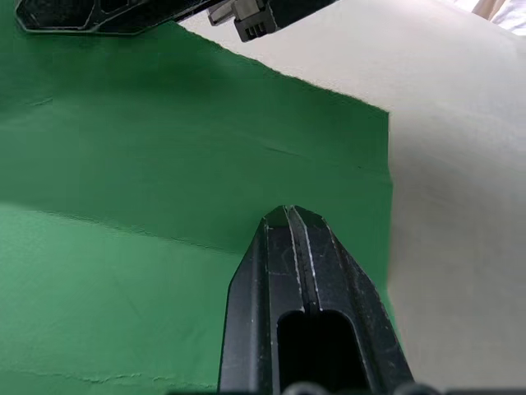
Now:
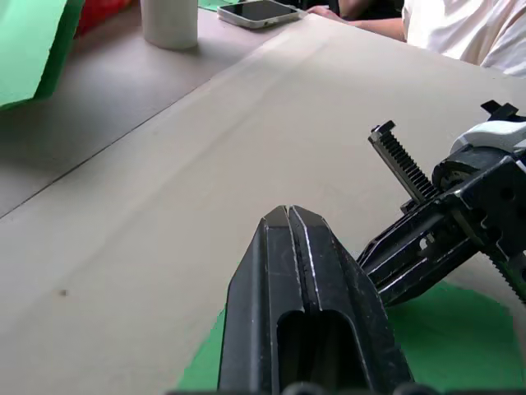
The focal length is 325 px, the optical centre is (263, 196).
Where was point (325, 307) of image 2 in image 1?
on the gripper
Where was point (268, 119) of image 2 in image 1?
out of view
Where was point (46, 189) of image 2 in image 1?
out of view
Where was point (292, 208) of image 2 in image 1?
on the gripper
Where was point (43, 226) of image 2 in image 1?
out of view
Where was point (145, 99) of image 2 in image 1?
out of view
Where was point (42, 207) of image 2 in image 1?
out of view
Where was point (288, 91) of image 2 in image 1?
out of view
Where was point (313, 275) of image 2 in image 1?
on the gripper
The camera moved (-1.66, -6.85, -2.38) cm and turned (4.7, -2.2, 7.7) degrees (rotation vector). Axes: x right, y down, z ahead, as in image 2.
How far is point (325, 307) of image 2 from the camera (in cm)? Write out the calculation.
Match in image 1: it moves with the camera, so can't triangulate
Depth ≈ 5.8 cm
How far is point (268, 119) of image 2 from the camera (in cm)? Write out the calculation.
Match in image 1: out of view, so can't triangulate
Depth ≈ 27.2 cm
